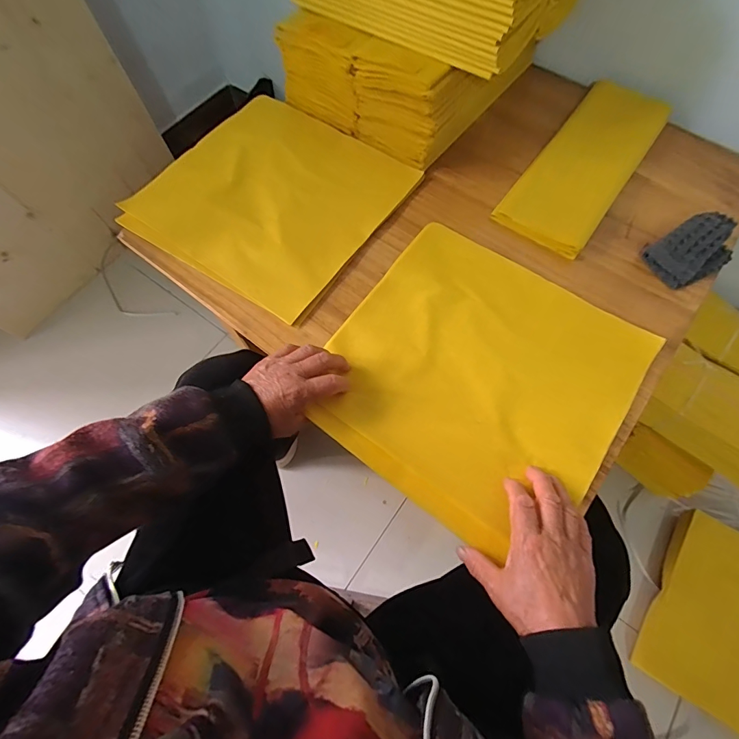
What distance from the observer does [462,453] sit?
421 millimetres

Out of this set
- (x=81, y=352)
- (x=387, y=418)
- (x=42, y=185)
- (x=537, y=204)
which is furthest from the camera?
(x=81, y=352)

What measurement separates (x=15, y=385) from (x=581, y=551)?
134.8 cm

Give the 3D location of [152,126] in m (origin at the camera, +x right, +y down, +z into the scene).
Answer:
(-0.560, -0.628, 1.026)

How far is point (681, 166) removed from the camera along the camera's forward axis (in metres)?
0.57

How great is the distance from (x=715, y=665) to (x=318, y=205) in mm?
1035

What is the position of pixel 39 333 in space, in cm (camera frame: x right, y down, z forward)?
(-83.3, -8.9, 99.8)

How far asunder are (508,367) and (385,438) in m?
0.16

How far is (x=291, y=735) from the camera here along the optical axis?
0.715ft

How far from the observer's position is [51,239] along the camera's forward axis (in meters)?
0.93

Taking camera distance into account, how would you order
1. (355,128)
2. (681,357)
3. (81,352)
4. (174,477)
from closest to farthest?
(174,477) → (355,128) → (681,357) → (81,352)

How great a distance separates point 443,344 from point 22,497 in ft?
1.30

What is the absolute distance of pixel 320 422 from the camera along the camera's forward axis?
416mm

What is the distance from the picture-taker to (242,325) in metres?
0.49

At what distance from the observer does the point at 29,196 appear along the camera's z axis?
0.86 metres

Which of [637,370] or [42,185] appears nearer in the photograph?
[637,370]

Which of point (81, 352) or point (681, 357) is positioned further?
point (81, 352)

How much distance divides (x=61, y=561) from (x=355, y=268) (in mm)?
411

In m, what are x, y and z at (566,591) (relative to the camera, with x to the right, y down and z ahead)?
(0.161, 0.180, 0.317)

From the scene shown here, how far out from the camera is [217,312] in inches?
19.71

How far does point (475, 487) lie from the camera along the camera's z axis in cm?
40.5

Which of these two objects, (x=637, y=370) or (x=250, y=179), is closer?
(x=637, y=370)

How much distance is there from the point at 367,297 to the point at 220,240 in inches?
8.53
